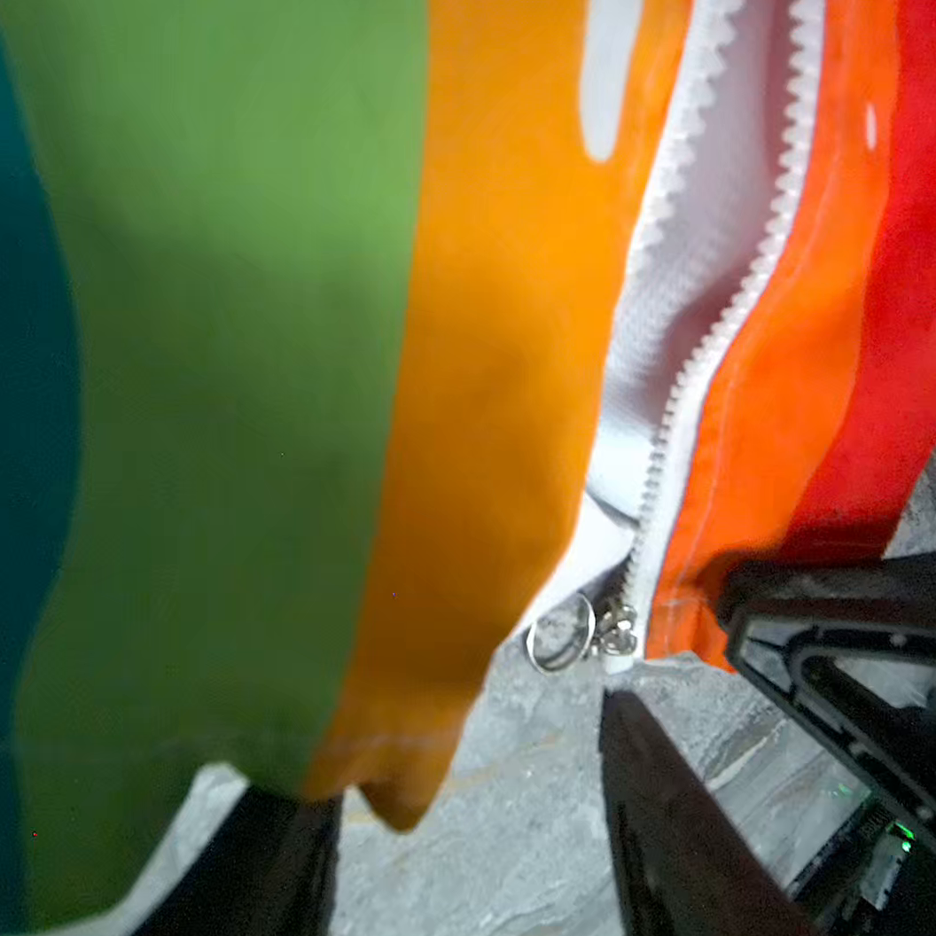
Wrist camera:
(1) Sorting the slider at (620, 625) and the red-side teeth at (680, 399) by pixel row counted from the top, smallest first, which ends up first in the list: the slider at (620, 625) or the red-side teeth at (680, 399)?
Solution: The red-side teeth
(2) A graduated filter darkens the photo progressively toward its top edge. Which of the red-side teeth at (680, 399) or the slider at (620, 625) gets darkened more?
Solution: The red-side teeth
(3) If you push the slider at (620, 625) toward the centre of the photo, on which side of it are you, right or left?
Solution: Right
